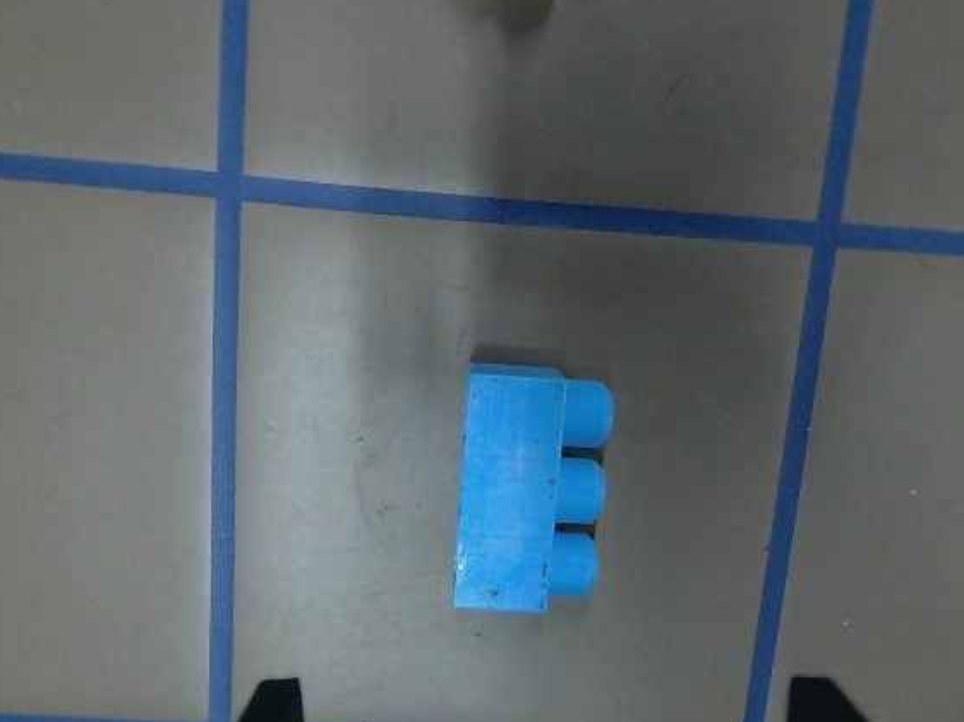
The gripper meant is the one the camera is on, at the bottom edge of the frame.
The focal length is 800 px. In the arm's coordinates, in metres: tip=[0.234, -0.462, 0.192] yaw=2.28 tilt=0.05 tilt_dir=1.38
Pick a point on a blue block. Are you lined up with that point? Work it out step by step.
Blue block: at (527, 508)
Where the gripper would land: (510, 495)
Error right in the picture ≈ 0.007 m
Error up in the picture ≈ -0.006 m
Picture right, in the arm's axes = (cos(yaw), sin(yaw)) = (cos(2.28), sin(2.28)) = (-0.651, 0.759)
Picture up, in the arm's axes = (-sin(yaw), cos(yaw)) = (-0.759, -0.651)
Move = error right × picture right + error up × picture up = 0.007 × (-0.651, 0.759) + (-0.006) × (-0.759, -0.651) = (0.000, 0.009) m
Goal = tip + move = (0.234, -0.462) + (0.000, 0.009) = (0.234, -0.453) m
Distance to move = √(0.000² + 0.009²) = 0.009 m
Lined up (within 0.02 m)? 0.009 < 0.02, so yes
